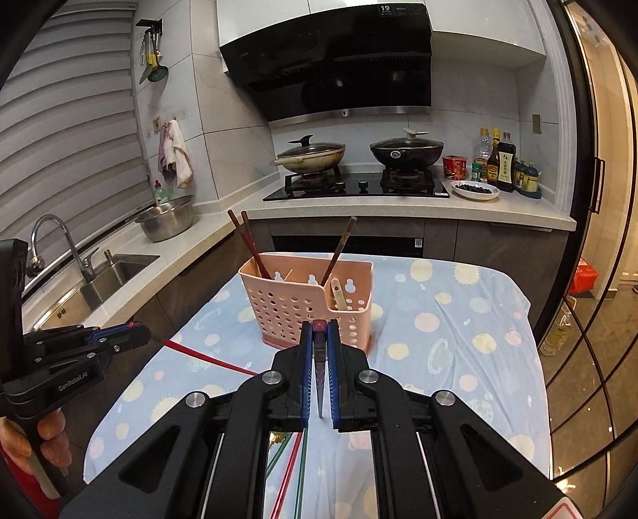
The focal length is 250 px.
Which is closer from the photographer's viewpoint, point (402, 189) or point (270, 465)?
point (270, 465)

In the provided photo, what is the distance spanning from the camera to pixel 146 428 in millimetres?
256

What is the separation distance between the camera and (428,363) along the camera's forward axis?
330 millimetres

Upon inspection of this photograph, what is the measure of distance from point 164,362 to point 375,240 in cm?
74.8

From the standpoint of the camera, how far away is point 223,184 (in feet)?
3.228

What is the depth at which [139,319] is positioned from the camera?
1.695 ft

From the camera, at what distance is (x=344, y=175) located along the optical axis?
4.001 feet

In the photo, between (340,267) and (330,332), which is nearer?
(330,332)

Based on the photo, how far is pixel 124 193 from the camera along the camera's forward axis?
893mm

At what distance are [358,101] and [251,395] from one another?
4.258 ft

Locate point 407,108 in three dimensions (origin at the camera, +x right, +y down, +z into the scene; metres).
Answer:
(0.430, -0.786, 0.981)

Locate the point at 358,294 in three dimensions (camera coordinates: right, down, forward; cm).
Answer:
(5.4, 3.7, 35.2)

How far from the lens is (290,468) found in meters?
0.222

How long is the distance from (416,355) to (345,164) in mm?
1185

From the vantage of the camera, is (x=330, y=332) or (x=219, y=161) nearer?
(x=330, y=332)

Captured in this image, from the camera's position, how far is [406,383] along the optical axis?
0.308 meters

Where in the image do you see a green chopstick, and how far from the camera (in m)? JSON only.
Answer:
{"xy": [301, 479], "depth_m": 0.209}

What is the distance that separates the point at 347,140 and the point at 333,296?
3.733ft
